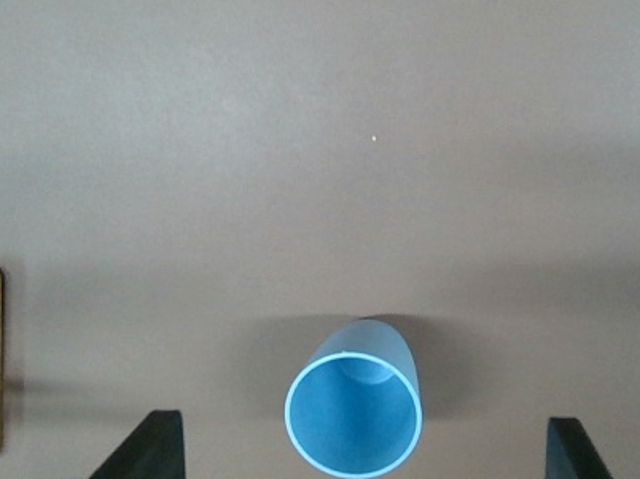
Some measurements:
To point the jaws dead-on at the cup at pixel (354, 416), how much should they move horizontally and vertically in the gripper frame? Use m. left 0.025 metres / down 0.098 metres
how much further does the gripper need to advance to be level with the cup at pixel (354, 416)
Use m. ~0.255 metres
